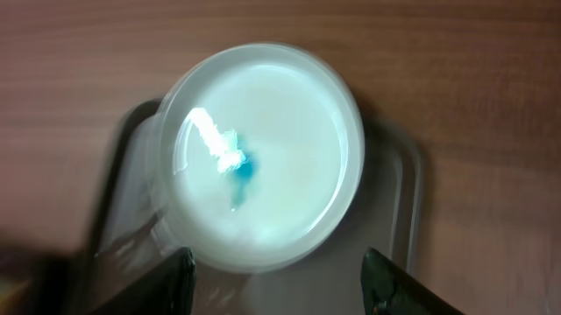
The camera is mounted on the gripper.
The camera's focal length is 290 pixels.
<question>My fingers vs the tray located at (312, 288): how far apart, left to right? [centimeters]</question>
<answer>Right: 2.8 cm.</answer>
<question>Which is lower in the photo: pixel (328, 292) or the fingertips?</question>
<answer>Pixel (328, 292).</answer>
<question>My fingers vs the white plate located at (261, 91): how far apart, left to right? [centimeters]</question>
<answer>Left: 1.6 cm.</answer>
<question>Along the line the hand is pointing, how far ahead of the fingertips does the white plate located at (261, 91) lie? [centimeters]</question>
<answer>19.2 cm.</answer>
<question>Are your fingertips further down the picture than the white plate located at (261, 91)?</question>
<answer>Yes.</answer>
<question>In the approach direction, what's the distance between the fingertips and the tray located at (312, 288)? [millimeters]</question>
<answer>93 mm.</answer>
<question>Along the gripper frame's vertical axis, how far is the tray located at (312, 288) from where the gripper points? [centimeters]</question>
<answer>Down: 12.1 cm.</answer>
